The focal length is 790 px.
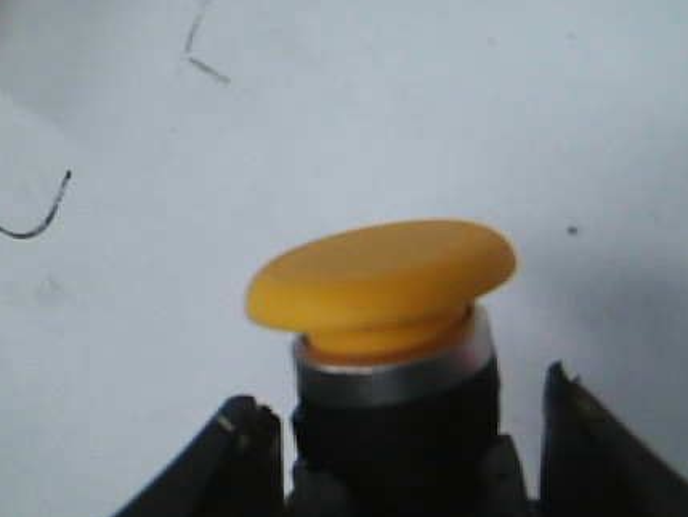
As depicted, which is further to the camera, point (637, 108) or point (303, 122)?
point (303, 122)

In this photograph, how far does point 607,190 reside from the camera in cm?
20.7

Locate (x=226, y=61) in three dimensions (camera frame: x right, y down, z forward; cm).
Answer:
(-3.6, -6.1, 24.9)

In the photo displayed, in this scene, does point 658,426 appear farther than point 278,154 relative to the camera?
No

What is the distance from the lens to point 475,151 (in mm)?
220

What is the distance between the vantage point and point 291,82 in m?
0.240

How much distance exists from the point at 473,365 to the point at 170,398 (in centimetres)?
18.5

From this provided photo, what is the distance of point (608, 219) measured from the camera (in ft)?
0.680

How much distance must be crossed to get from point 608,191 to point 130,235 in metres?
0.154

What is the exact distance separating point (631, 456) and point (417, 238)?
43 mm

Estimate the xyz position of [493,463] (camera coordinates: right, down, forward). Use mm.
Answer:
(21, 28, 108)

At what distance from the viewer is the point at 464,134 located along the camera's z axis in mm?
221

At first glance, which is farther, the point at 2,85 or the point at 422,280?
the point at 2,85

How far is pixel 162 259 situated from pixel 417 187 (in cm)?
9.1

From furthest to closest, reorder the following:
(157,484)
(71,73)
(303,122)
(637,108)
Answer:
1. (71,73)
2. (303,122)
3. (637,108)
4. (157,484)

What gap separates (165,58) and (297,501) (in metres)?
0.197

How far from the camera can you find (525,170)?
21.5 centimetres

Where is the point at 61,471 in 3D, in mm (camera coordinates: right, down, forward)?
(-99, 74, 288)

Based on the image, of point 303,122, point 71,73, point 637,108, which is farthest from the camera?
point 71,73

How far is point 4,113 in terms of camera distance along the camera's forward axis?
0.285m

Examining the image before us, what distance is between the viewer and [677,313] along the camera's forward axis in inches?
7.97

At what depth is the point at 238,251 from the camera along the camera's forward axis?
25.3 centimetres

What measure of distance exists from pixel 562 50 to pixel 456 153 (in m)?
0.040
